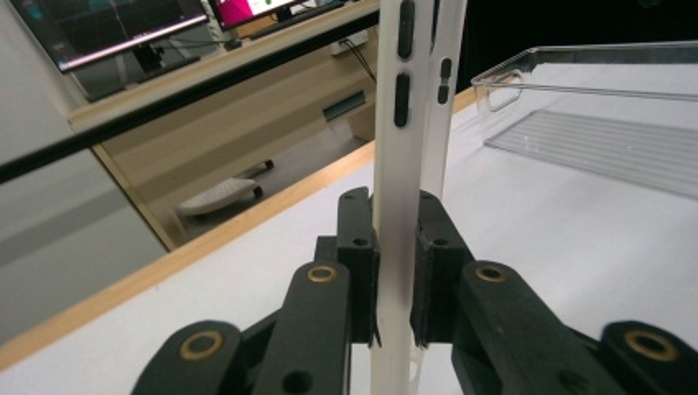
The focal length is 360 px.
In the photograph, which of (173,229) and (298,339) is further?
(173,229)

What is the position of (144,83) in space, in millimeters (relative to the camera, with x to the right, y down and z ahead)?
(-744, -411, 1279)

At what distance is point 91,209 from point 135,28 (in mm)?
768

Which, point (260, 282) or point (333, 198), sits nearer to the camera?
point (260, 282)

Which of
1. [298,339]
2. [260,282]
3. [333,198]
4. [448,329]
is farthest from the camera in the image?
[333,198]

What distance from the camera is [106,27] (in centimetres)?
139.6

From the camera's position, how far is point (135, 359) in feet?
0.929

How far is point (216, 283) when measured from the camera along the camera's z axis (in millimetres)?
337

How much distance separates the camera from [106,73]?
5.660 ft

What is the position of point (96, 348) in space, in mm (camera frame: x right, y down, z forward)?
(-224, 134, 312)

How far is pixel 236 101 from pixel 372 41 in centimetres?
62.2

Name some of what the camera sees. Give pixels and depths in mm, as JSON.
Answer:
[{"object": "tray", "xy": [593, 124], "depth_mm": 337}, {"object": "case", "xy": [402, 155], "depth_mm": 69}]

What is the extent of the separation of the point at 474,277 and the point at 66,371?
37.2cm

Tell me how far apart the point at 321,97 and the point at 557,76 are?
1207 millimetres

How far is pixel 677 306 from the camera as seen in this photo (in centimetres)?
18.6

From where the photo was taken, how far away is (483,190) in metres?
0.326

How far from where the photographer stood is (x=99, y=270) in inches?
49.97

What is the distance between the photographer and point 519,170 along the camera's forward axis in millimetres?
334
